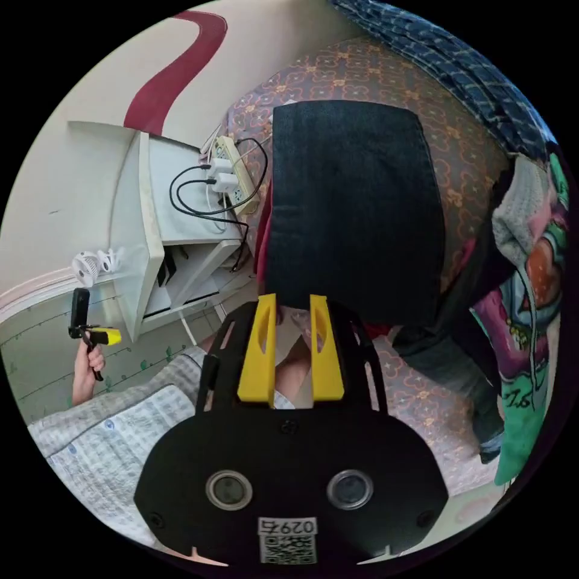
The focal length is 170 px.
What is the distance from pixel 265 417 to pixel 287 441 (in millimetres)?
11

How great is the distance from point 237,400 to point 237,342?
0.095ft

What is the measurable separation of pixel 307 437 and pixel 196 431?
3.6 centimetres

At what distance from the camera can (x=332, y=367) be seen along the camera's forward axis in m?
0.069

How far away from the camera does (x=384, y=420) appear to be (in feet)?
0.140

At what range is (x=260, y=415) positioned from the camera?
1.85 inches

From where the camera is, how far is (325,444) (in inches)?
1.50

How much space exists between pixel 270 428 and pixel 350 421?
1.01 inches

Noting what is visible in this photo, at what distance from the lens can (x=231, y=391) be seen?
0.060 metres

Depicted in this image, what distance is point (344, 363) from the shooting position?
70mm

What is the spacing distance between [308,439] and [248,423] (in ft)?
0.065

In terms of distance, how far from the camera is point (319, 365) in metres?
0.070

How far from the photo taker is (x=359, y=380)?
63 millimetres

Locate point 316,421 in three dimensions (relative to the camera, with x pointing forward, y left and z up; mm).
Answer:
(45, -8, -41)

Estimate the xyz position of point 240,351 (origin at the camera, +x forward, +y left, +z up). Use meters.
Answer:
(0.076, 0.024, -0.028)

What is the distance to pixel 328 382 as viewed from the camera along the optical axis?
0.207ft

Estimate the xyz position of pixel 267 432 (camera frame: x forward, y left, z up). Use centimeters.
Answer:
(4.2, 0.7, -4.3)

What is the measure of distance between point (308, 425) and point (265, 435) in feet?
0.045
